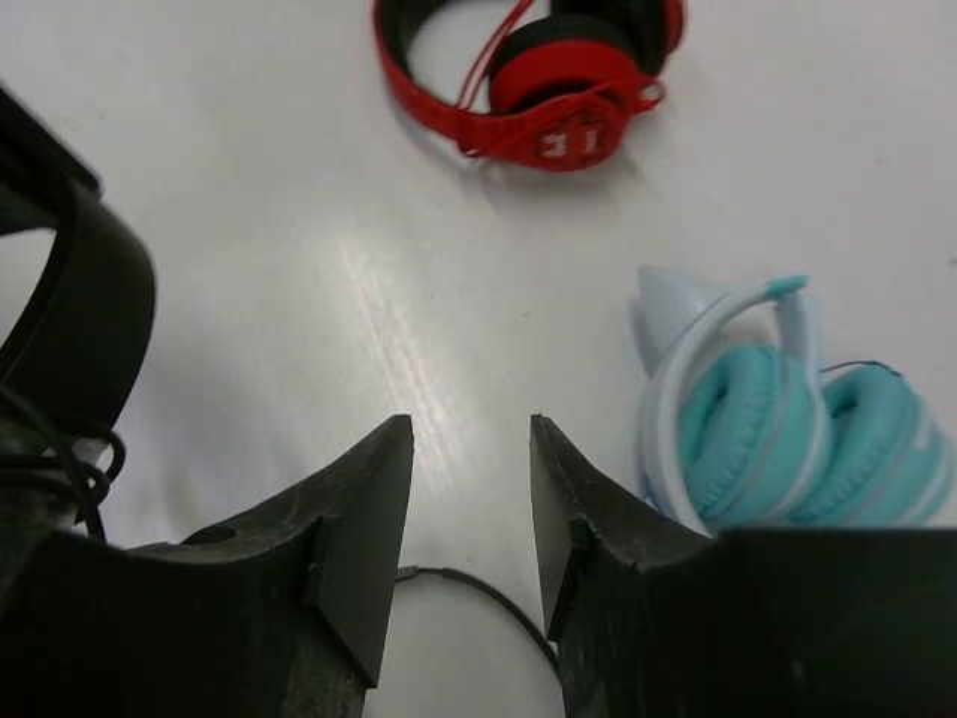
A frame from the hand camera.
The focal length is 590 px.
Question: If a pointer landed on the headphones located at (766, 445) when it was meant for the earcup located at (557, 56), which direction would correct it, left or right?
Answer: left

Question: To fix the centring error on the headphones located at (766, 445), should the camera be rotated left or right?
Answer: right

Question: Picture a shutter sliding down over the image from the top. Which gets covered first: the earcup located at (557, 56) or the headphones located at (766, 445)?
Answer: the earcup

